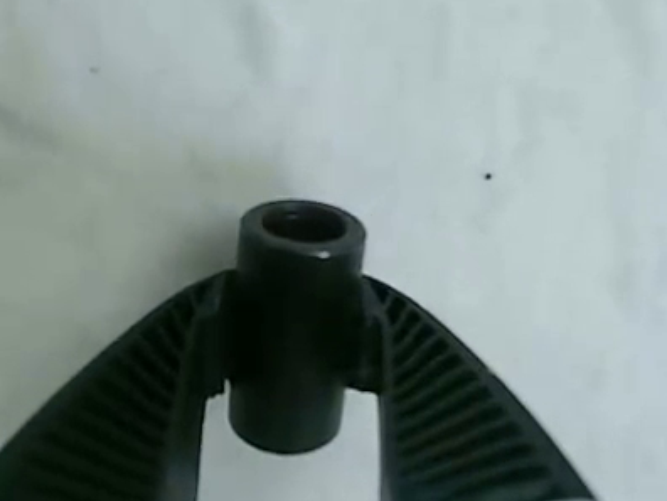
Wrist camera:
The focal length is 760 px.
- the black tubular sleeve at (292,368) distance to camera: 12.6 cm
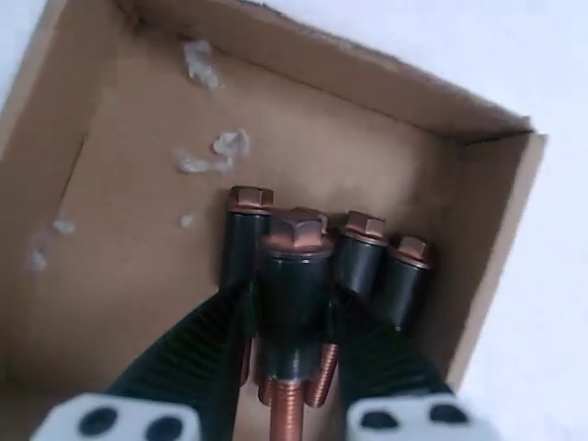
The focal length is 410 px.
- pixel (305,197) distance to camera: 16.9 cm
